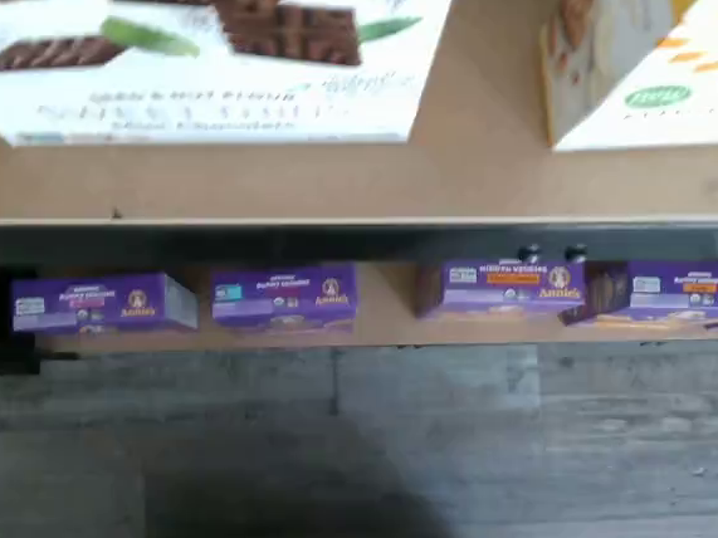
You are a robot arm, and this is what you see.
How much distance separates the camera from the spot at (457, 357)? Answer in centimetres. Tell me briefly.
The spot at (457, 357) sits about 98.5 centimeters away.

Measure how far the spot at (325, 327) and the chocolate box located at (196, 47) are from each other. Answer in centimetres. Tell me briefly.
Best guess: 65.9 centimeters.

Guess how far the chocolate box located at (196, 47) is from the lens. Answer in centimetres. Tell me briefly.
It's 19.4 centimeters away.

What's the 3D distance the spot at (359, 343) to the spot at (277, 514)? Answer in centimetres. Tell me briefly.
That's roughly 23.8 centimeters.

Give the depth of the spot at (145, 368) relative to the camera. Answer in centimetres. Tell me briefly.
It's 97.2 centimeters away.

What's the camera depth reading for the spot at (277, 514)? Answer in centimetres. Tell me briefly.
About 94.5 centimeters from the camera.

